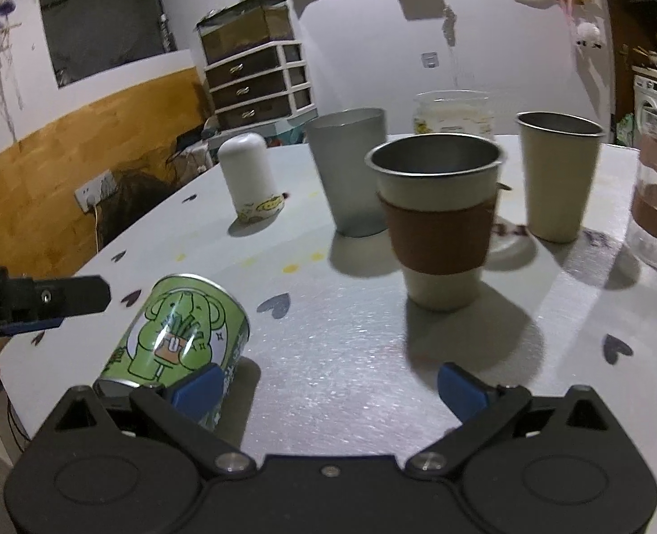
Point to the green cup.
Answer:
(178, 331)

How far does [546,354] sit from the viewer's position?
0.168 m

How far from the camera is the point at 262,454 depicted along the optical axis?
16.2 centimetres

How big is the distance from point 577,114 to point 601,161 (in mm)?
731

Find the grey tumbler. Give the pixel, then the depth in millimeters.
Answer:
(349, 169), 281 millimeters

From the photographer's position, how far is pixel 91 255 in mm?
949

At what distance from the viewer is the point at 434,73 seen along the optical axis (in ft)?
3.238

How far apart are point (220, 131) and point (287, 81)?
0.360 metres

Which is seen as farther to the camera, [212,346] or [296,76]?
[296,76]

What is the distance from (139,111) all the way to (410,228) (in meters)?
1.334

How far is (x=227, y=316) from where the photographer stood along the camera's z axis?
0.182 meters

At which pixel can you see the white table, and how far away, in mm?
[349,353], 210 mm

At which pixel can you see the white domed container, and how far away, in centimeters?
(248,175), 38.2 centimeters

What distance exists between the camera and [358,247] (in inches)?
12.16

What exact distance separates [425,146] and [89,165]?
117.5 centimetres

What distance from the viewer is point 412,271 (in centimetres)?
20.8

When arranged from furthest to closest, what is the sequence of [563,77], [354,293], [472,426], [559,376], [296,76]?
[296,76] > [563,77] > [354,293] > [559,376] > [472,426]

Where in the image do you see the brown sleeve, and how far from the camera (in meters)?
[437,223], 0.173 meters

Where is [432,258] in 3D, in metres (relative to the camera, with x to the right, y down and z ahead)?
(0.061, -0.005, 0.190)

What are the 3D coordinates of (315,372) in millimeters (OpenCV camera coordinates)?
(-8, 66, 203)

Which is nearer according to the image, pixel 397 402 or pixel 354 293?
pixel 397 402

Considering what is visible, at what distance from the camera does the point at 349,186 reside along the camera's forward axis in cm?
29.3
